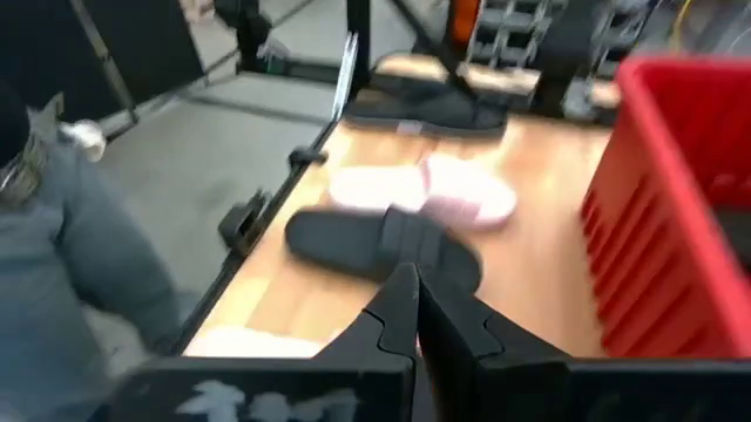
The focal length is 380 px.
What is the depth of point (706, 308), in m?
0.21
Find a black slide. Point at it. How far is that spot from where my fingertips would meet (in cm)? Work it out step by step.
Where the fingertips would meet: at (414, 277), depth ≈ 10.9 cm
Black slide: at (356, 244), depth ≈ 45.1 cm
Ahead = object depth − fingertip depth = 45.1 − 10.9 = 34.2 cm
Right of the fingertips ≈ -3.6 cm
Down from the fingertips ≈ 1.9 cm
Distance = √(ahead² + right² + down²) = √(34.2² + (-3.6)² + 1.9²) = 34.4 cm
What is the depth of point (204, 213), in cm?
152.4
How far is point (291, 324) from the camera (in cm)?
40.5
